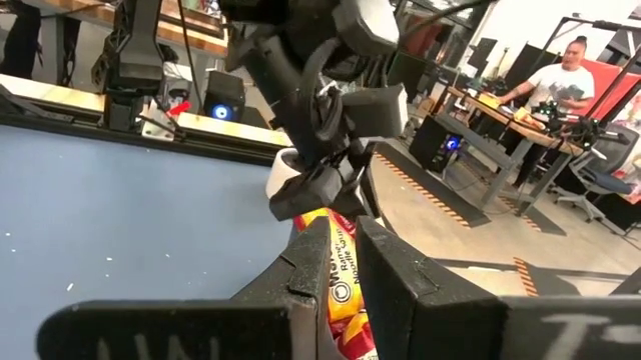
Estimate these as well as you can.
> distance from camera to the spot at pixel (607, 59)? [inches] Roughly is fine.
Approximately 116 inches.
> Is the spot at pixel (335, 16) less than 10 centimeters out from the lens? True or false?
False.
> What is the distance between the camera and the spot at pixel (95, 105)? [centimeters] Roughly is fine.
I'd say 57 centimeters.
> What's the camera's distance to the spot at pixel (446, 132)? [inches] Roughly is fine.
The depth is 126 inches.
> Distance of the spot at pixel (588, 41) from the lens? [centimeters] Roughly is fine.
Maybe 306 centimeters.
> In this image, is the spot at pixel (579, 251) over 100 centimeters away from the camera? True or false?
True.
